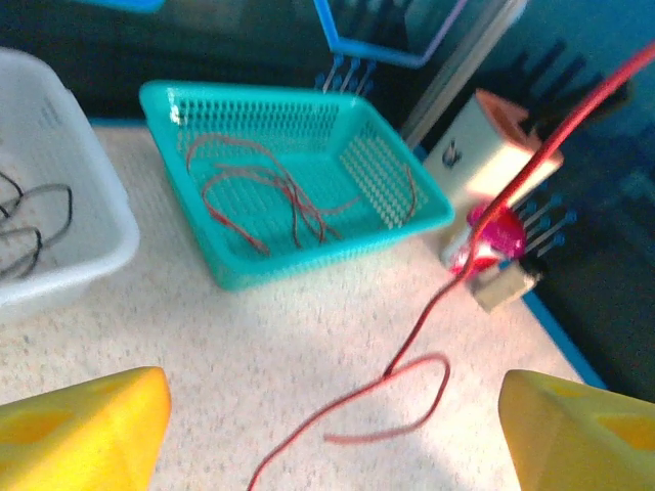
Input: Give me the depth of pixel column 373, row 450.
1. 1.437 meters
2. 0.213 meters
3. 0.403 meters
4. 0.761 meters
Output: 3
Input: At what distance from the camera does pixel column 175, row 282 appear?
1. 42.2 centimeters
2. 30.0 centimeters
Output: 1
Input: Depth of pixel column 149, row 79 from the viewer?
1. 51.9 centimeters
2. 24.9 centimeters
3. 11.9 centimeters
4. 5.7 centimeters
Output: 1
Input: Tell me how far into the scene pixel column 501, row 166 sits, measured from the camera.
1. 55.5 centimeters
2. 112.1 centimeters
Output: 1
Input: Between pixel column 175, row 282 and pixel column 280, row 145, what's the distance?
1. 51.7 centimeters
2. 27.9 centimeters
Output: 2
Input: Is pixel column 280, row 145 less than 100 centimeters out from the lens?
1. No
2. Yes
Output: 2
